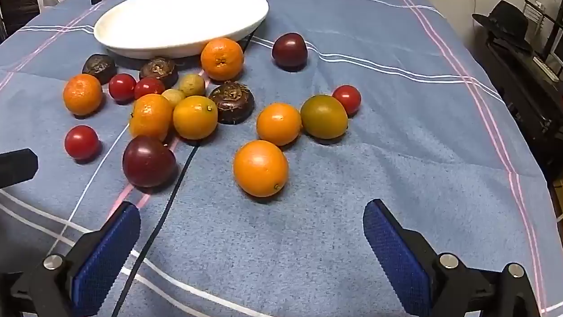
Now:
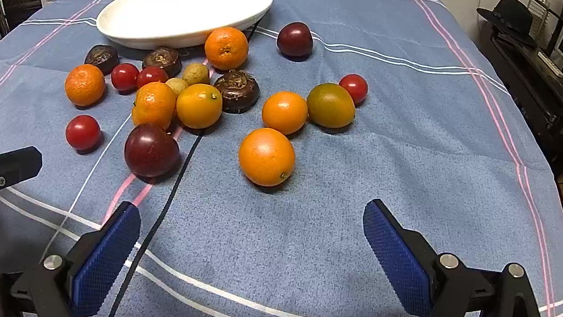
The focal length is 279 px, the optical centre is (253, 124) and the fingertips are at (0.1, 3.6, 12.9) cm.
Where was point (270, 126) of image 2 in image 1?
[264, 138]
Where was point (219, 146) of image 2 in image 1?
[214, 157]
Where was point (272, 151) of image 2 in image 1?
[266, 163]
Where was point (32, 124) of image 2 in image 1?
[30, 132]
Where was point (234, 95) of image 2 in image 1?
[229, 107]
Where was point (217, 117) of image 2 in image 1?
[213, 128]
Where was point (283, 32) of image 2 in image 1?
[278, 42]
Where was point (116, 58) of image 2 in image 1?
[114, 67]
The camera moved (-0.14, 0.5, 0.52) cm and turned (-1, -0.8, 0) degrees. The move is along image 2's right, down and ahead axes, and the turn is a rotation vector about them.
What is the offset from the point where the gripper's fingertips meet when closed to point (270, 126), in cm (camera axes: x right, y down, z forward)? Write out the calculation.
In image 1: (264, 138)
Lens distortion: small
Without the rotation = (264, 138) rotated by (1, 0.8, 0) degrees = (268, 133)
Disparity in y = 133 − 126 = 7 px, too small to triangulate
Estimated depth ≈ 21.5 cm
Right of the camera = (x − centre x) × depth ÷ focal length = (270 − 253) × 21.5 ÷ 279 = 1.3 cm
Down from the camera = (y − centre y) × depth ÷ focal length = (126 − 124) × 21.5 ÷ 279 = 0.2 cm
Offset = (right, down, depth) − fingertips = (1.3, 0.2, 21.5) − (0.1, 3.6, 12.9) = (1.2, -3.4, 8.6) cm
Between the fingers? no
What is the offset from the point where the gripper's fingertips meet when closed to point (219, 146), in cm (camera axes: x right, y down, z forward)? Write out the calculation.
In image 1: (214, 157)
Lens distortion: small
Without the rotation = (214, 157) rotated by (1, 0.8, 0) degrees = (218, 152)
Disparity in y = 152 − 146 = 6 px, too small to triangulate
Estimated depth ≈ 21.6 cm
Right of the camera = (x − centre x) × depth ÷ focal length = (219 − 253) × 21.6 ÷ 279 = -2.6 cm
Down from the camera = (y − centre y) × depth ÷ focal length = (146 − 124) × 21.6 ÷ 279 = 1.7 cm
Offset = (right, down, depth) − fingertips = (-2.6, 1.7, 21.6) − (0.1, 3.6, 12.9) = (-2.7, -1.9, 8.7) cm
Between the fingers? no
